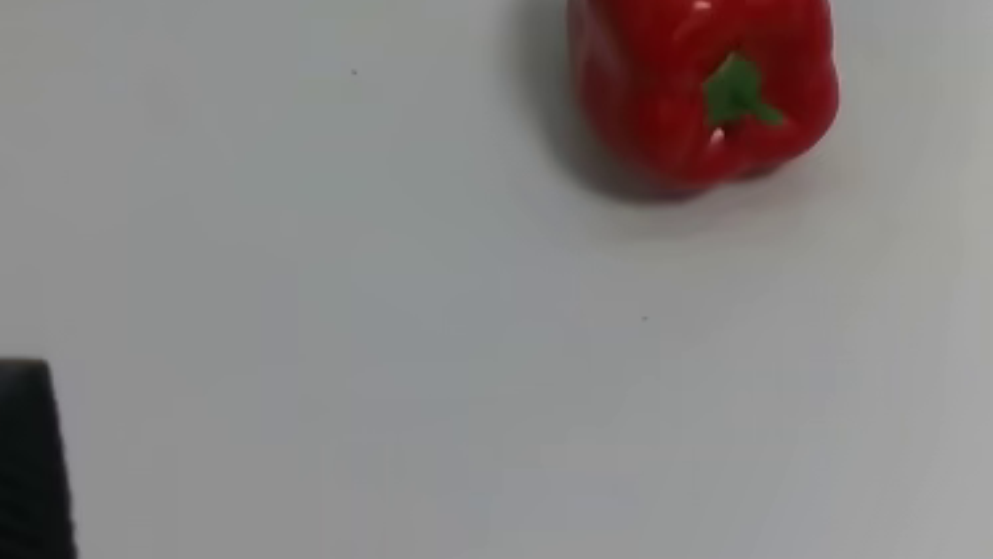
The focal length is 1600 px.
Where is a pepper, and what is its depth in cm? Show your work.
Location: (701, 35)
Opposite edges: (571, 50), (828, 21)
Span in the image = √((828 − 571)² + (50 − 21)²) = 259 px
Physical span ≈ 7.2 cm
Distance = focal length × physical span / span in the image = 1600 × 7.2 / 259 = 44.5 cm
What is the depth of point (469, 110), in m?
0.469
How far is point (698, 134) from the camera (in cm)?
43.6
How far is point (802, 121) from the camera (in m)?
0.443
